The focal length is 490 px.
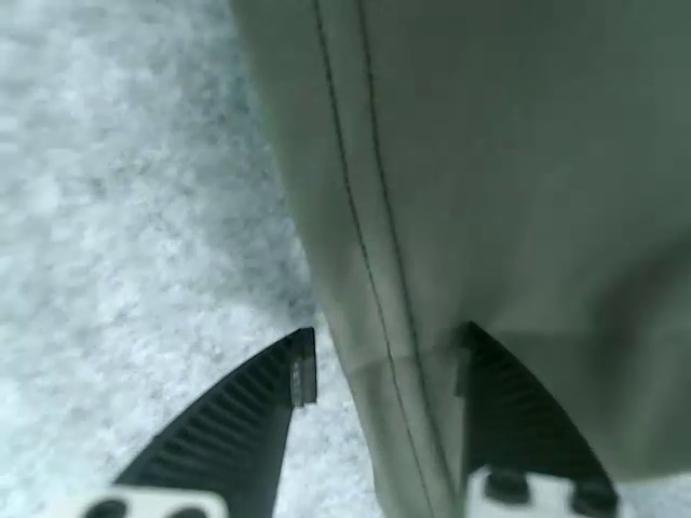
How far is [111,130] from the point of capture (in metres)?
0.12

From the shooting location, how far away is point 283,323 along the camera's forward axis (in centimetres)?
15.7

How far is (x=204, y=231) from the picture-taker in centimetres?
13.7
